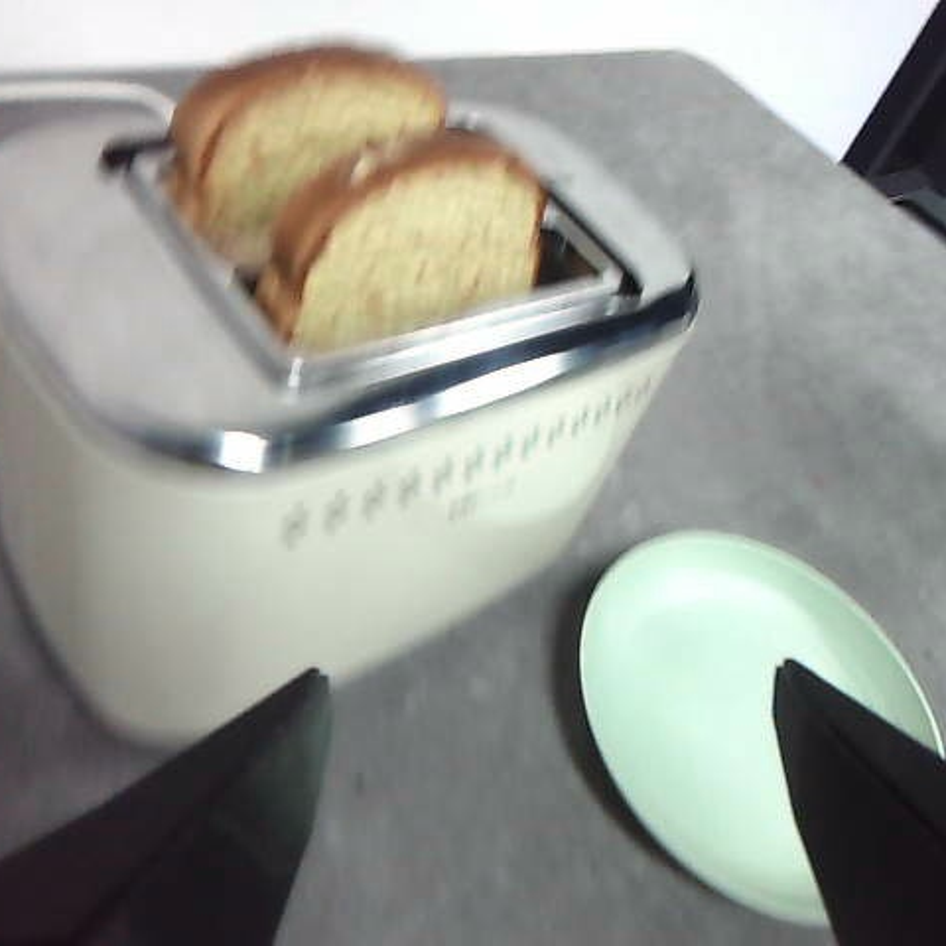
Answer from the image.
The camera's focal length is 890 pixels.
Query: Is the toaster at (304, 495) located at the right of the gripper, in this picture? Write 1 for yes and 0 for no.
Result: 0
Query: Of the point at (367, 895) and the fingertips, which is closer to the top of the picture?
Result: the fingertips
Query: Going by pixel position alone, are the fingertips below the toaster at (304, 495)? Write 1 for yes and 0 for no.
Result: 1
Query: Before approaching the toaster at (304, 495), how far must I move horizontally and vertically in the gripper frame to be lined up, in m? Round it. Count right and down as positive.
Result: [-0.07, 0.03]
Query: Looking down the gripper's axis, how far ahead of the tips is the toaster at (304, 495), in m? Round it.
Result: 0.14
